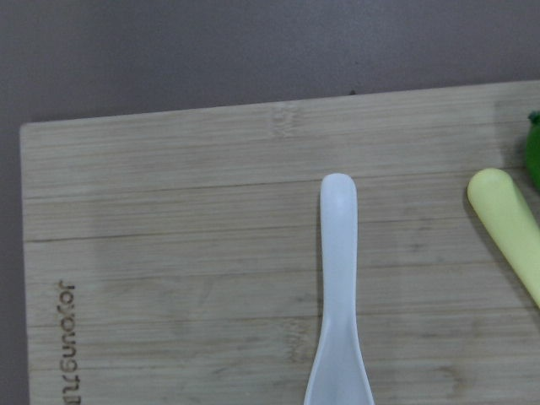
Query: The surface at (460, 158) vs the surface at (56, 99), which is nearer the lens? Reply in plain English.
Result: That's the surface at (460, 158).
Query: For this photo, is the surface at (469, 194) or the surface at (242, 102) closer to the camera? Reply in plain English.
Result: It looks like the surface at (469, 194) is nearer.
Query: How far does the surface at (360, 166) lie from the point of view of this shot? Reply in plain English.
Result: 19.7cm, roughly.
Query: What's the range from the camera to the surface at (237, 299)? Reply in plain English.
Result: The camera is 19.9cm from the surface at (237, 299).
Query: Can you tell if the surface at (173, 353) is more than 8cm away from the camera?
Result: yes
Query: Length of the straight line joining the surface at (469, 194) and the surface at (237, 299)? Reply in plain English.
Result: About 12.5cm, straight-line.
